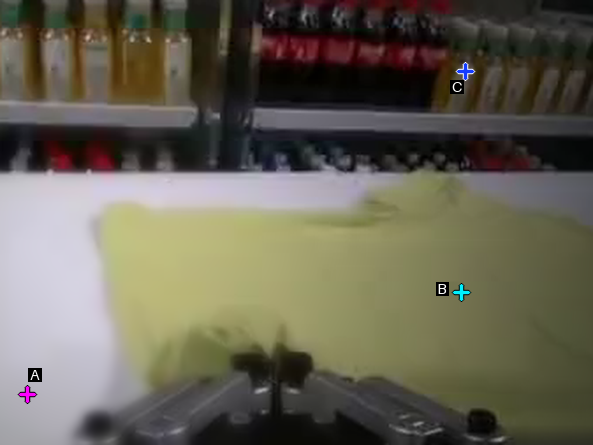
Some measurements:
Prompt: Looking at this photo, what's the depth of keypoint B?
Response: 49.8 cm

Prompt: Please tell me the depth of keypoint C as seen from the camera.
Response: 129.3 cm

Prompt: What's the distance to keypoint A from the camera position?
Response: 31.0 cm

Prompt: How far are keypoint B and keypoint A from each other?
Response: 34.4 cm

